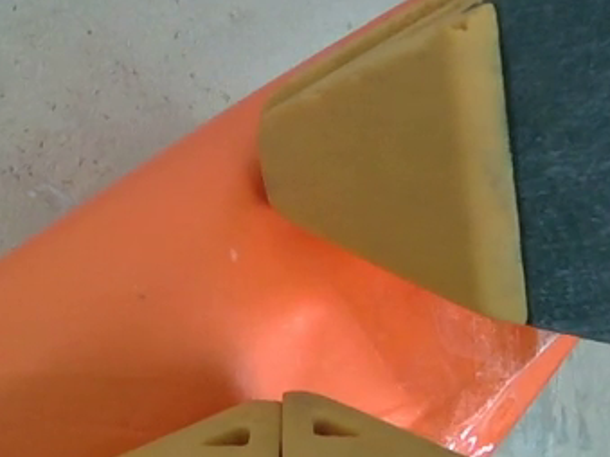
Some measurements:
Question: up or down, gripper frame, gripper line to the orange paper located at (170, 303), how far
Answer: 1 centimeter up.

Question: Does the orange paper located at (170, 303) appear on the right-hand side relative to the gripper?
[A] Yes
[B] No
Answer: B

